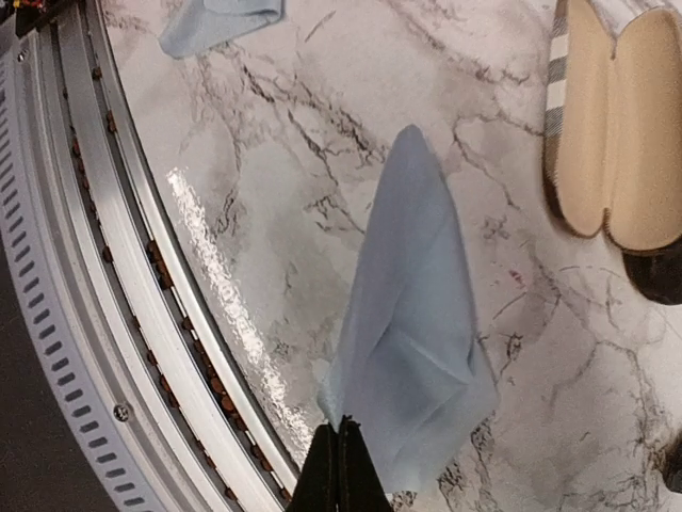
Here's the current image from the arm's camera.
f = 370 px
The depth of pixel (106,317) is 7 inches.
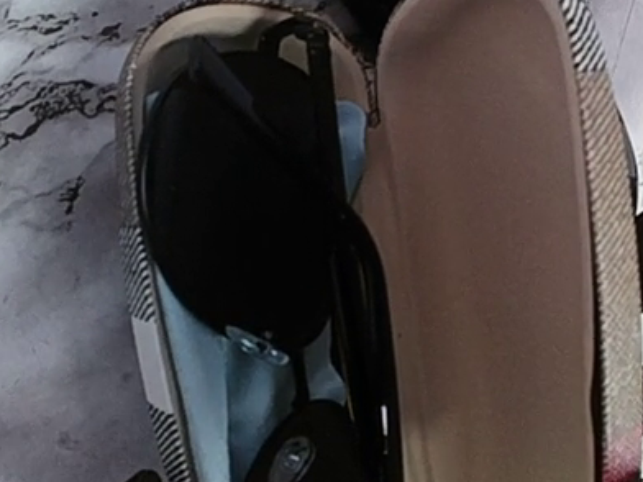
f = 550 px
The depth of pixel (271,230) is 4 inches.
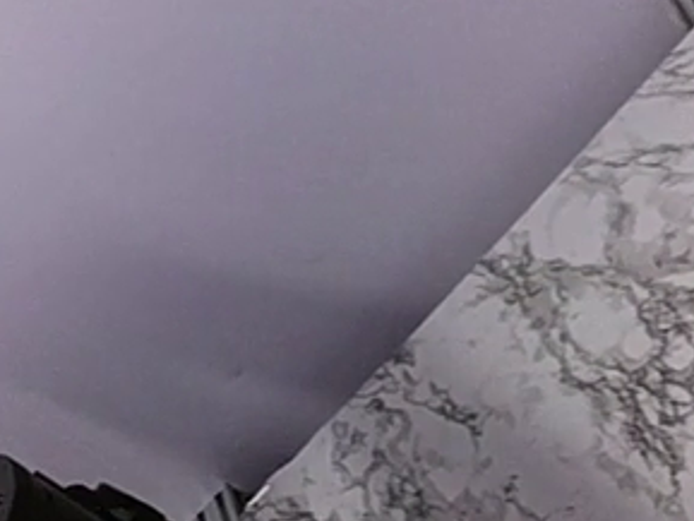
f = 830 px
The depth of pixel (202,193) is 30 inches.
